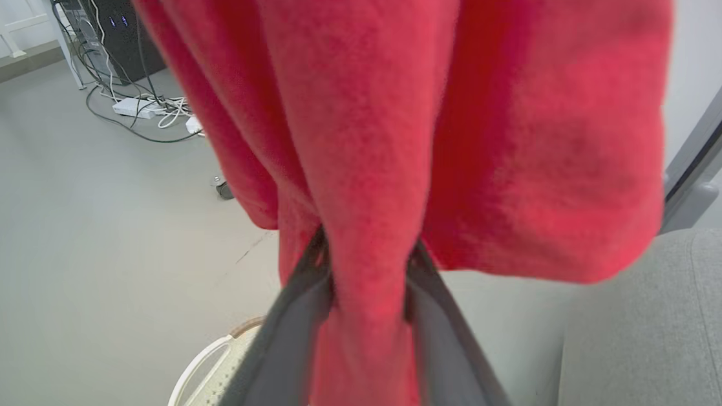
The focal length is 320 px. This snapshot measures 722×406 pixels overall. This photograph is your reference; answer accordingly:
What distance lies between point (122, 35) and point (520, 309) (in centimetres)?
191.5

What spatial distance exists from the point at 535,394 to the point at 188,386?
529mm

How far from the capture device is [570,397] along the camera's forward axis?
1.147 ft

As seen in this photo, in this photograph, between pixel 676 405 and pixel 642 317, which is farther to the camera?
pixel 642 317

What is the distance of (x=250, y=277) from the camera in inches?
27.61

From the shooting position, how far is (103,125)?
1281mm

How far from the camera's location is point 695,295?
260 millimetres

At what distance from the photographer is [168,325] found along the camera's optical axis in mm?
623

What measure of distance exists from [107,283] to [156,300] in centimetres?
14.3

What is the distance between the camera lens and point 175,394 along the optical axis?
375mm

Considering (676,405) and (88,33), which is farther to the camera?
(88,33)

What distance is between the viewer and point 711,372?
21.0 centimetres

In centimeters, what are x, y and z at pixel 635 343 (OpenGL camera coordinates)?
(25.9, -13.2, -27.8)

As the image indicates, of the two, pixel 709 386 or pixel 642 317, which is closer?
pixel 709 386

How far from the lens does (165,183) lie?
0.973 metres

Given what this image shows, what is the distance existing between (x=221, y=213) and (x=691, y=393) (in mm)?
912

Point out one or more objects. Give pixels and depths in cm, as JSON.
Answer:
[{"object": "power strip", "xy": [138, 107], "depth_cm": 135.1}]

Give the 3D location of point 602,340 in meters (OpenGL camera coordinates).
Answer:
(0.268, -0.152, -0.332)
